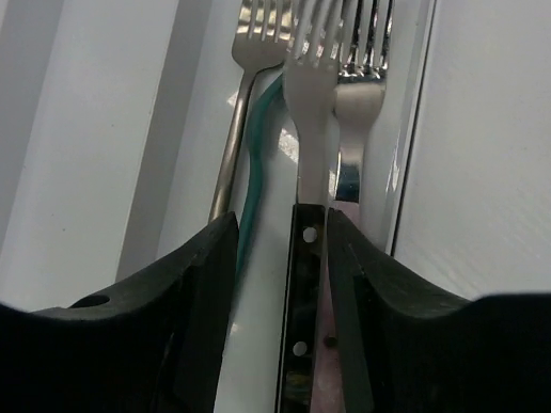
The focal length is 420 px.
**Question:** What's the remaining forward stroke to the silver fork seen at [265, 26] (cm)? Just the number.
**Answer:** 9.4

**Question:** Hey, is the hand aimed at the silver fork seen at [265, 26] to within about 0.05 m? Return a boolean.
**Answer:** true

